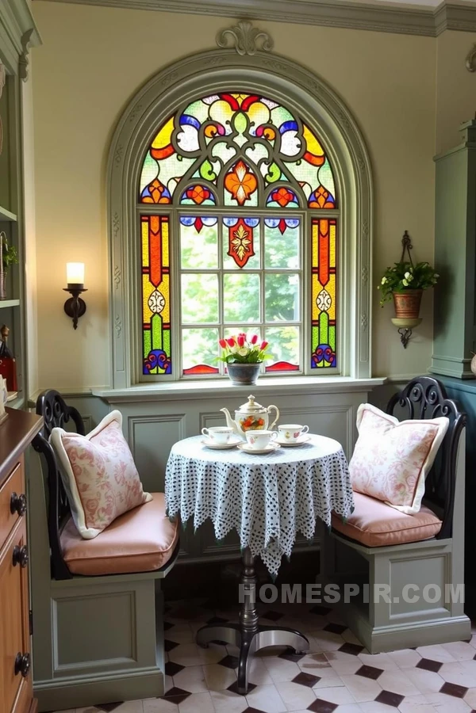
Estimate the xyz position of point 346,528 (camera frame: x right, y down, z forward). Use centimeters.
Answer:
(48, 76, 287)

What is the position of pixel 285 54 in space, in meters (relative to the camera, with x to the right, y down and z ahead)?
(0.24, -1.57, 3.37)

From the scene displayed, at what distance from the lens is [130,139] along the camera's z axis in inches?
126

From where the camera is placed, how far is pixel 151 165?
11.1 feet

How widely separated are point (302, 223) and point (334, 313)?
0.53m

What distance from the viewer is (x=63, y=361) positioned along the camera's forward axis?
321 cm

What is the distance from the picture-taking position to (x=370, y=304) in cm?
353

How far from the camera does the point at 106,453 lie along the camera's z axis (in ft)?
8.98

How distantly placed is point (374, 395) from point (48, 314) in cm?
178

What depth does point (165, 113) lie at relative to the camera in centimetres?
331

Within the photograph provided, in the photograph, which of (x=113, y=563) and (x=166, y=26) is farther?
(x=166, y=26)

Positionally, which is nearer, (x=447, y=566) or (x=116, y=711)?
(x=116, y=711)

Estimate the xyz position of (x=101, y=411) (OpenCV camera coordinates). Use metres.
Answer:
(-0.68, 0.27, 3.24)

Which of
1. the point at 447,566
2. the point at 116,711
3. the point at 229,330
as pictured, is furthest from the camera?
the point at 229,330

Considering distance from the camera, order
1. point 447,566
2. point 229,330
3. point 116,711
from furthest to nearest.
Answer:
1. point 229,330
2. point 447,566
3. point 116,711

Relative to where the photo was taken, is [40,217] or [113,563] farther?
[40,217]

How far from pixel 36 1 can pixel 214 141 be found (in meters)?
1.05

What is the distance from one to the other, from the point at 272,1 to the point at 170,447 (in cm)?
232

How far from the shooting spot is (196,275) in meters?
3.47

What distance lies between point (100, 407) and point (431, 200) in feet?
6.95

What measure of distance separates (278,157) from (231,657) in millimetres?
2486

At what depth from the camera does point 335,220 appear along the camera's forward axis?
3.60 metres

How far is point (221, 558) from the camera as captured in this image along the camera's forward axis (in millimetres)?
3400
